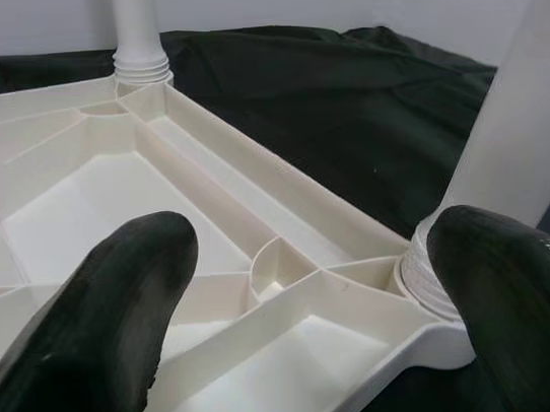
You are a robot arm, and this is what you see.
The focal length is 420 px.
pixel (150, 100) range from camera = 34.7 centimetres
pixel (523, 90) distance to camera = 15.0 centimetres
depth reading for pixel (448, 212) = 9.5 centimetres
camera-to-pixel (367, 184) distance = 31.8 centimetres
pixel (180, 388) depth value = 16.9 centimetres
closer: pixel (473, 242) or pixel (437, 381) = pixel (473, 242)
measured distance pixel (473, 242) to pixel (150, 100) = 31.6 centimetres
